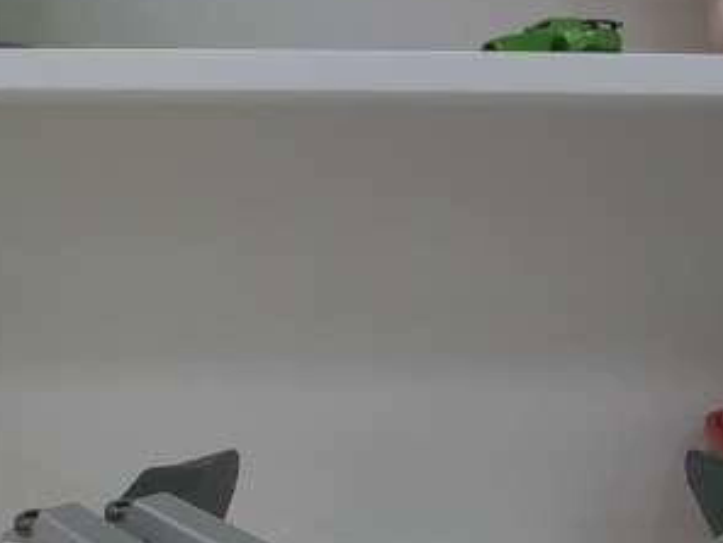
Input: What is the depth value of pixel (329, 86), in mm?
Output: Roughly 434 millimetres.
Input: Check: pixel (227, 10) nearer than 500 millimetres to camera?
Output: Nope.
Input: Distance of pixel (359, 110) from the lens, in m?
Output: Roughly 0.661 metres.
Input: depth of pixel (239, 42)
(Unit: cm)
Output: Roughly 66.2 centimetres.
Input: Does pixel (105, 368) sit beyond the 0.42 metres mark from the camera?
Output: Yep.
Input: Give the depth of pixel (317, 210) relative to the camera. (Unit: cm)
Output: Roughly 67.7 centimetres.
